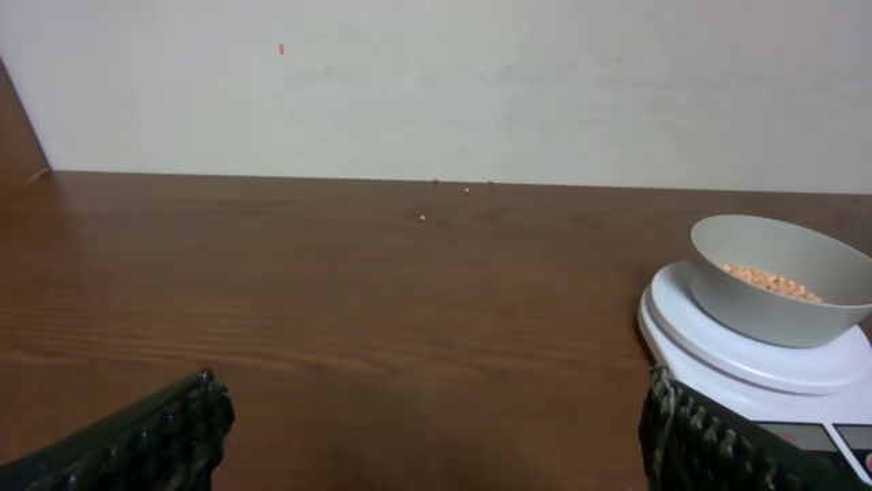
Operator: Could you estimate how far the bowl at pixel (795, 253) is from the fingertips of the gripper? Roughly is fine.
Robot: 38 cm
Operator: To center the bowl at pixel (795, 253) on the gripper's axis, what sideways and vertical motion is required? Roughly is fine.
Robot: right: 28 cm and down: 9 cm
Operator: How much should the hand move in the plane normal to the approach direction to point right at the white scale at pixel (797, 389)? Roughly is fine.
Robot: right: 23 cm and down: 13 cm
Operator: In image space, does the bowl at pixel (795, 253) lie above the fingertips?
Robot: yes
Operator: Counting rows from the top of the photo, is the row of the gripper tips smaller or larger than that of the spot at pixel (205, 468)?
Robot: smaller
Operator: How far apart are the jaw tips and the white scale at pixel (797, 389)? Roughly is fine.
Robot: 29 cm
